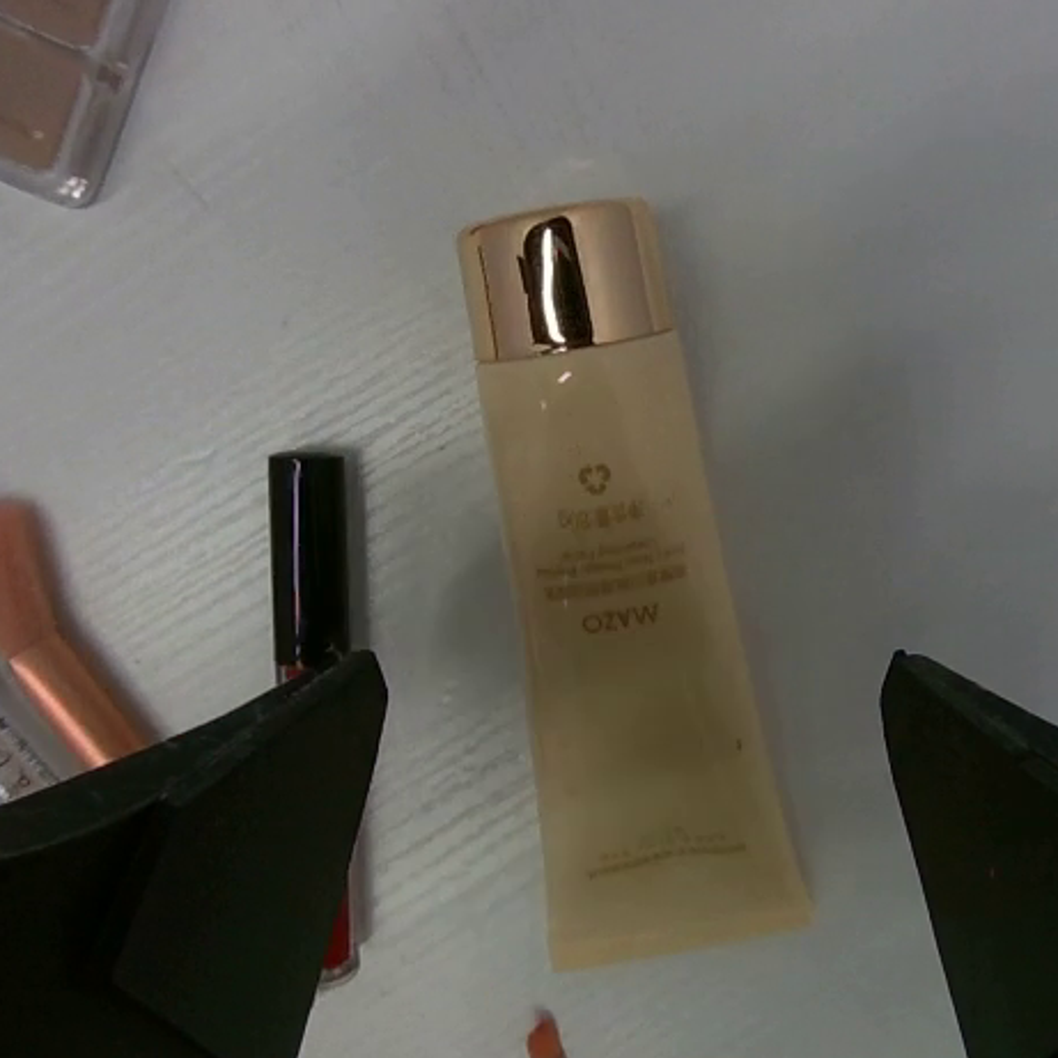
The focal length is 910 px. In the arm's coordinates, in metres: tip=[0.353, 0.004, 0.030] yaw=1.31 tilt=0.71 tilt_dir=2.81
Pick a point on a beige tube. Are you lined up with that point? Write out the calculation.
Beige tube: at (613, 643)
Going straight down, the gripper lands at: (627, 667)
Error right in the picture ~ -0.002 m
Error up in the picture ~ 0.005 m
Picture right, in the arm's axes = (cos(yaw), sin(yaw)) = (cos(1.31), sin(1.31)) = (0.258, 0.966)
Picture up, in the arm's axes = (-sin(yaw), cos(yaw)) = (-0.966, 0.258)
Move = error right * picture right + error up * picture up = -0.002 * (0.258, 0.966) + 0.005 * (-0.966, 0.258) = (-0.005, -0.001) m
Goal = tip + move = (0.353, 0.004) + (-0.005, -0.001) = (0.348, 0.003) m
Distance to move = sqrt((-0.005)**2 + (-0.001)**2) = 0.005 m
Lined up (within 0.02 m)? 0.005 < 0.02, so yes
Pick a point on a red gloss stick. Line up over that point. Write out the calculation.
Red gloss stick: at (310, 558)
Going straight down, the gripper lands at: (627, 667)
Error right in the picture ~ -0.056 m
Error up in the picture ~ 0.017 m
Picture right, in the arm's axes = (cos(yaw), sin(yaw)) = (cos(1.31), sin(1.31)) = (0.258, 0.966)
Picture up, in the arm's axes = (-sin(yaw), cos(yaw)) = (-0.966, 0.258)
Move = error right * picture right + error up * picture up = -0.056 * (0.258, 0.966) + 0.017 * (-0.966, 0.258) = (-0.031, -0.050) m
Goal = tip + move = (0.353, 0.004) + (-0.031, -0.050) = (0.322, -0.046) m
Distance to move = sqrt((-0.031)**2 + (-0.050)**2) = 0.059 m
Lined up to begin with (within 0.02 m)? 0.059 >= 0.02, so no
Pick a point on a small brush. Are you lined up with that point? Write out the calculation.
Small brush: at (17, 623)
Going straight down, the gripper lands at: (627, 667)
Error right in the picture ~ -0.111 m
Error up in the picture ~ 0.006 m
Picture right, in the arm's axes = (cos(yaw), sin(yaw)) = (cos(1.31), sin(1.31)) = (0.258, 0.966)
Picture up, in the arm's axes = (-sin(yaw), cos(yaw)) = (-0.966, 0.258)
Move = error right * picture right + error up * picture up = -0.111 * (0.258, 0.966) + 0.006 * (-0.966, 0.258) = (-0.034, -0.106) m
Goal = tip + move = (0.353, 0.004) + (-0.034, -0.106) = (0.319, -0.102) m
Distance to move = sqrt((-0.034)**2 + (-0.106)**2) = 0.111 m
Lined up (within 0.02 m)? 0.111 >= 0.02, so no
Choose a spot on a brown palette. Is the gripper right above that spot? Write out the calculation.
Brown palette: at (17, 81)
Going straight down, the gripper lands at: (627, 667)
Error right in the picture ~ -0.101 m
Error up in the picture ~ 0.097 m
Picture right, in the arm's axes = (cos(yaw), sin(yaw)) = (cos(1.31), sin(1.31)) = (0.258, 0.966)
Picture up, in the arm's axes = (-sin(yaw), cos(yaw)) = (-0.966, 0.258)
Move = error right * picture right + error up * picture up = -0.101 * (0.258, 0.966) + 0.097 * (-0.966, 0.258) = (-0.120, -0.073) m
Goal = tip + move = (0.353, 0.004) + (-0.120, -0.073) = (0.233, -0.069) m
Distance to move = sqrt((-0.120)**2 + (-0.073)**2) = 0.140 m
Lined up (within 0.02 m)? 0.140 >= 0.02, so no
